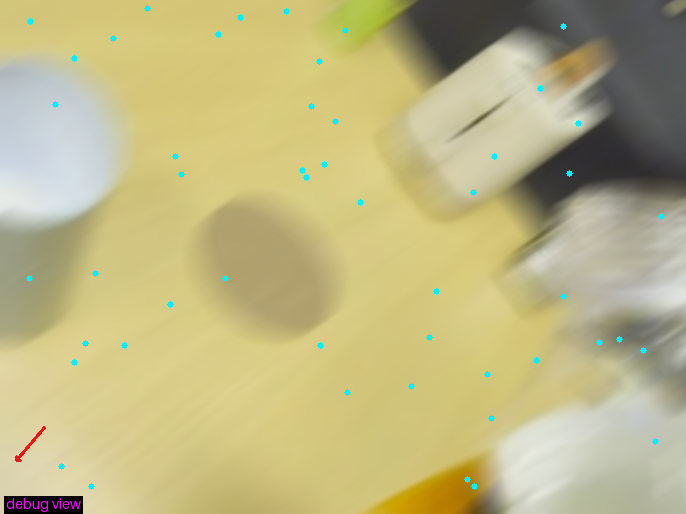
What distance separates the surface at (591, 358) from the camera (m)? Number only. 0.088
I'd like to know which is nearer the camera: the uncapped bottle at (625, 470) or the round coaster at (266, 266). uncapped bottle
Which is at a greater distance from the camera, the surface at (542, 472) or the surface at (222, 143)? surface at (222, 143)
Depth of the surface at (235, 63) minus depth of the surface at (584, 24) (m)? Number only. -0.182
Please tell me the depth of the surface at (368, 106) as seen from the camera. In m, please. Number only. 0.574
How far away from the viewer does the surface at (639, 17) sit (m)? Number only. 0.598
